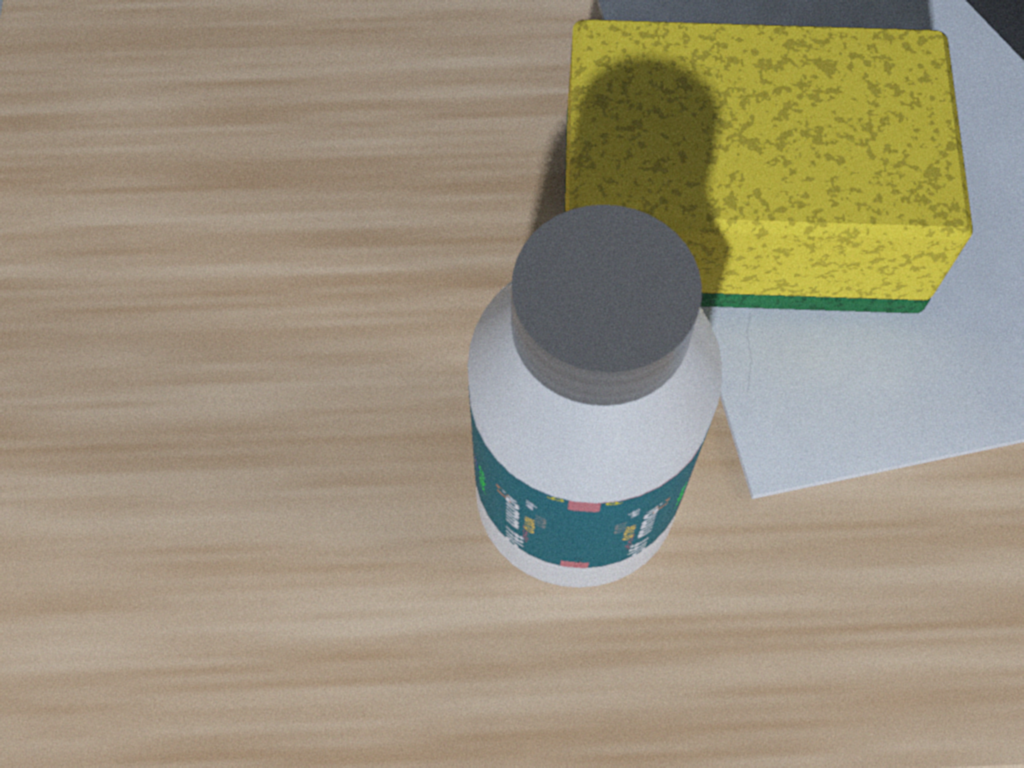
Next, the distance between the bottle @ column 591, row 395 and the sponge @ column 777, row 155. Report lengths in centimeters.
10.1
Verify: width of the bottle > 2 cm? Answer yes or no.
yes
Distance of the bottle from the lens in centimeters?
20.3
